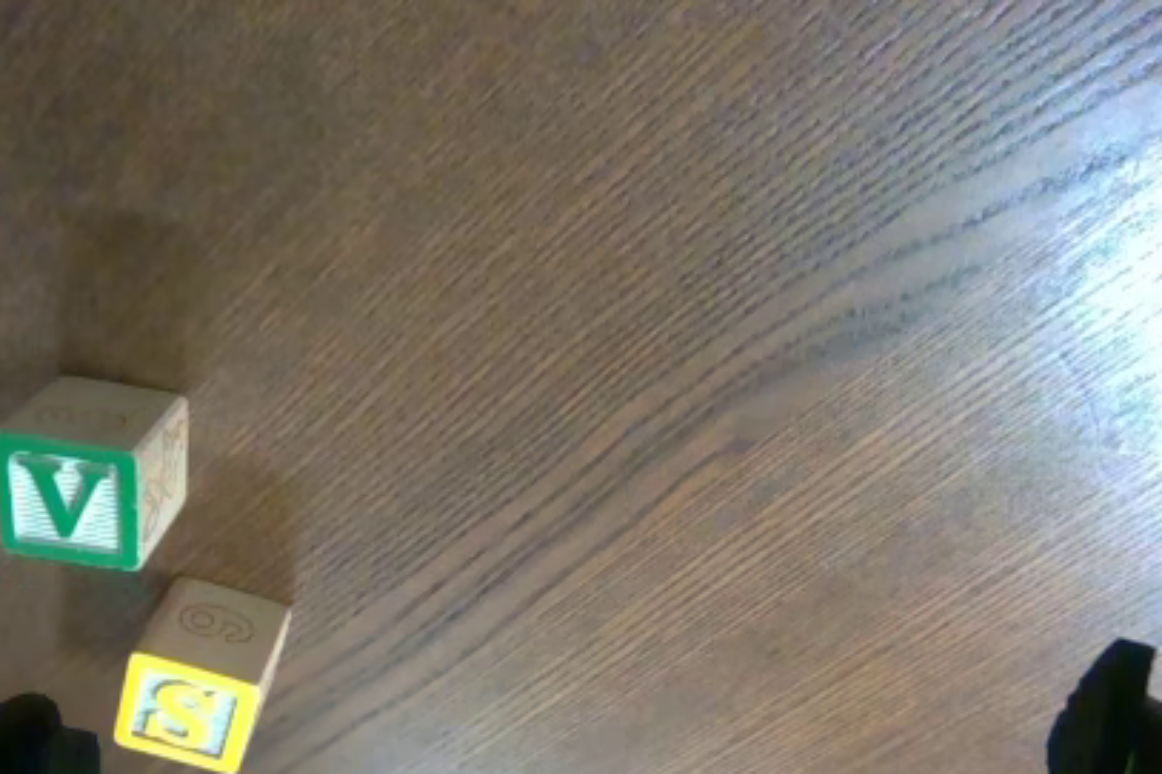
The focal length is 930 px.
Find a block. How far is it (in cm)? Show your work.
Location: (92, 446)
Edges: (77, 561), (99, 382)
Span in the image = √((99 − 77)² + (561 − 382)²) = 180 px
Physical span ≈ 4.0 cm
Depth = focal length × physical span ÷ span in the image = 930 × 4.0 ÷ 180 = 20.7 cm
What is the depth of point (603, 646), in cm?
24.4
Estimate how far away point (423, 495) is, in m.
0.225
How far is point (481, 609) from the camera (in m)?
0.239
